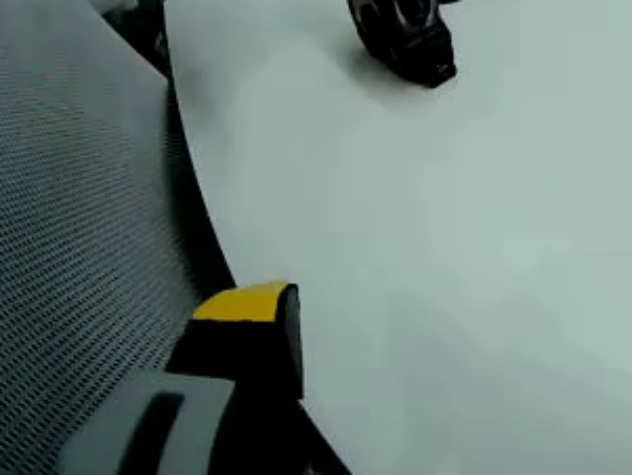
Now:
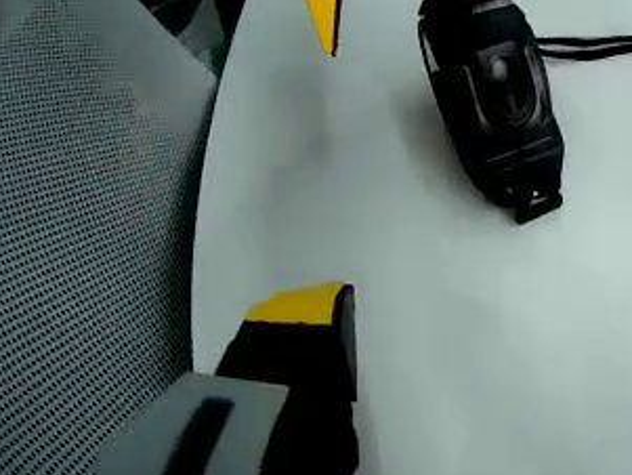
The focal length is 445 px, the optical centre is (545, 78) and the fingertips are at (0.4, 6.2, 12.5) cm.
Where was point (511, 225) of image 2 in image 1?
[426, 90]
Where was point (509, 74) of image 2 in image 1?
out of view
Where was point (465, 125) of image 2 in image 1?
[387, 32]
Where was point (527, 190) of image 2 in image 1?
[434, 65]
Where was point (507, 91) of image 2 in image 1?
out of view
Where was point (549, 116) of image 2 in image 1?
[438, 19]
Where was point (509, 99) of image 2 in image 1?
[418, 1]
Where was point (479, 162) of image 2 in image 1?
[401, 49]
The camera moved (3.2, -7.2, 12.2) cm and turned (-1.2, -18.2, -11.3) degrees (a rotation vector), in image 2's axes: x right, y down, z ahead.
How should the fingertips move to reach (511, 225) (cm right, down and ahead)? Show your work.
In image 1: (426, 90)
Lens distortion: small
Without the rotation = (426, 90) rotated by (1.2, 18.2, 11.3) degrees = (570, 71)
Shift in y = 71 − 225 = -154 px
Pixels from centre = 71 − 78 = -7 px
Depth = (focal length × move down − pixels from centre × move ahead) / shift = (445 × (-7.2) − (-7) × 12.2) / (-154) = (-3204 − (-85.4)) / (-154) = -3118.6 / (-154) = 20.3 cm
Right of the camera ≈ -1.6 cm
Down from the camera ≈ 7.0 cm
From the fingertips = (right, down, depth) − fingertips = (-1.6, 7.0, 20.3) − (0.4, 6.2, 12.5) = (-2.0, 0.8, 7.8) cm
Between the fingers? no
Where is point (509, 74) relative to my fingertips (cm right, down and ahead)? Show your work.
In image 1: out of view, so can't triangulate
Depth by eye ≈ 17.9 cm
Right of the camera = (x − centre x) × depth / focal length = (509 − 545) × 17.9 / 445 = -1.4 cm
Down from the camera = (y − centre y) × depth / focal length = (74 − 78) × 17.9 / 445 = -0.2 cm
From the fingertips = (right, down, depth) − fingertips = (-1.4, -0.2, 17.9) − (0.4, 6.2, 12.5) = (-1.8, -6.4, 5.4) cm
Between the fingers? no
